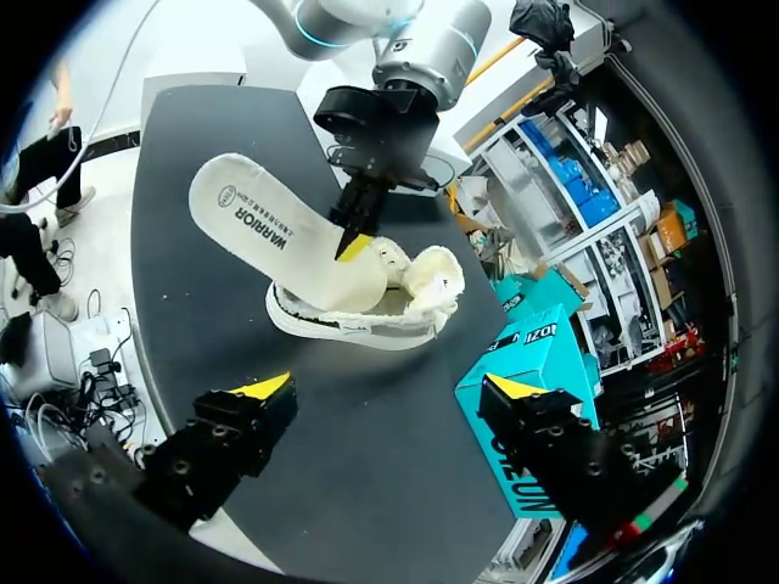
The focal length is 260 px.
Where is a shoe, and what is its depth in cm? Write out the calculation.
Pixel: (433, 285)
Opposite edges: (280, 329), (463, 288)
Apparent span = √((463 - 280)² + (329 - 288)²) = 188 px
Physical span ≈ 21.5 cm
Distance = focal length · physical span / apparent span = 260 · 21.5 / 188 = 29.7 cm
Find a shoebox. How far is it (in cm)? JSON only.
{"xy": [533, 353], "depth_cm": 34.1}
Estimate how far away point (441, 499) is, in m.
0.286
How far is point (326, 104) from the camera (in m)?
0.157
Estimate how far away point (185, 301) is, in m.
0.211
